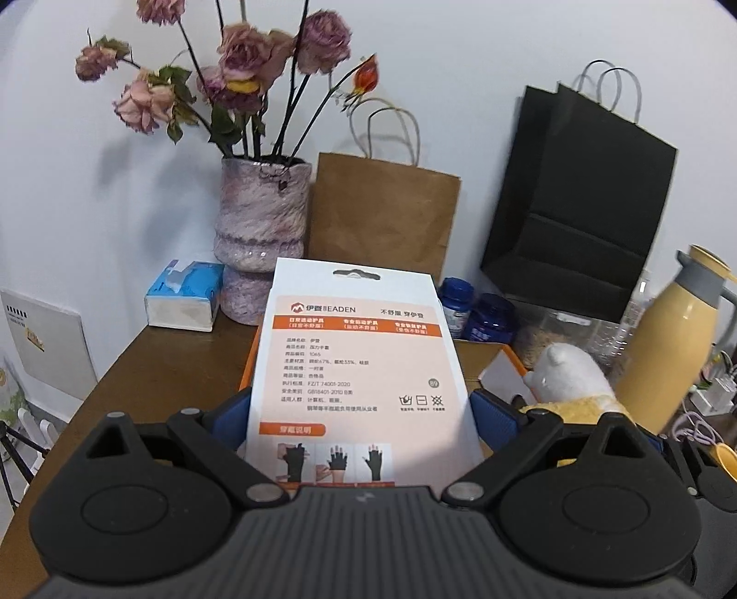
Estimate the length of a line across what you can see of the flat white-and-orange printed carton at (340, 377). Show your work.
Actual size ≈ 9.0 cm
Edge pixels: (255, 369), (466, 390)
Size in the image = √((466 − 255)² + (390 − 369)²) = 212 px
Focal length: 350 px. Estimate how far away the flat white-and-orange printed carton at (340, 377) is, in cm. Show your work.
Distance from the camera = focal length × actual size / size in the image = 350 × 9.0 / 212 = 14.9 cm
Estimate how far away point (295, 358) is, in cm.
14.0
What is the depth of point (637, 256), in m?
0.427
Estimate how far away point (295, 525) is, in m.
0.049
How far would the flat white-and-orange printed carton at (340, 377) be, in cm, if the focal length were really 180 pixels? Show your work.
Distance from the camera = focal length × actual size / size in the image = 180 × 9.0 / 212 = 7.6 cm
